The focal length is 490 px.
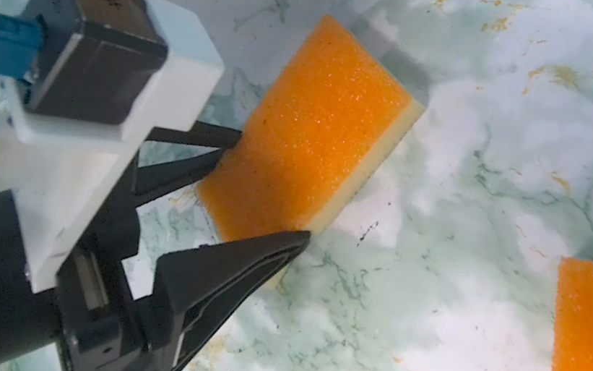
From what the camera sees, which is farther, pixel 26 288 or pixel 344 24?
pixel 344 24

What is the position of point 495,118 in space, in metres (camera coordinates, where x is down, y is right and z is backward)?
(-0.027, 0.087, -0.198)

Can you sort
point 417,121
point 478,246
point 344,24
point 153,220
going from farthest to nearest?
point 153,220, point 344,24, point 417,121, point 478,246

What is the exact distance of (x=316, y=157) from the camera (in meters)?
0.235

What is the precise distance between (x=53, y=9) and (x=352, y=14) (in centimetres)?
15.1

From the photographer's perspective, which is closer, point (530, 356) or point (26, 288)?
point (530, 356)

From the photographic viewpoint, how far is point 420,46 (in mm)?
227

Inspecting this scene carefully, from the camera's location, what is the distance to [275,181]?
0.823ft

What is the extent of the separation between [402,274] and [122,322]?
0.110 meters

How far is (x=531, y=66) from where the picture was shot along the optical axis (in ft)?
0.623

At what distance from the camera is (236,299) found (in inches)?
9.41

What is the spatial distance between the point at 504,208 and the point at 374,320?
75mm

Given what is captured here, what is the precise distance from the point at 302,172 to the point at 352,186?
0.026 meters

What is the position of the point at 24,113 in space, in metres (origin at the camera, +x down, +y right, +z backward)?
(-0.021, -0.074, -0.154)

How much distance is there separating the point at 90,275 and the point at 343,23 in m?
0.161

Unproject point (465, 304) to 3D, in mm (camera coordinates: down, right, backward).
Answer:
(45, 71, -198)

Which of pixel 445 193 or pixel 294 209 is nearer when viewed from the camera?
pixel 445 193

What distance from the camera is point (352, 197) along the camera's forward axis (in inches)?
9.47

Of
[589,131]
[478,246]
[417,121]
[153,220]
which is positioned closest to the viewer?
[589,131]

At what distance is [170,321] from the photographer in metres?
0.196

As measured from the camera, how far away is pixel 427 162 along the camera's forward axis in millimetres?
217

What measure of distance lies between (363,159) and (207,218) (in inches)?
4.66

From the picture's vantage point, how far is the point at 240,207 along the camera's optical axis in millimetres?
264
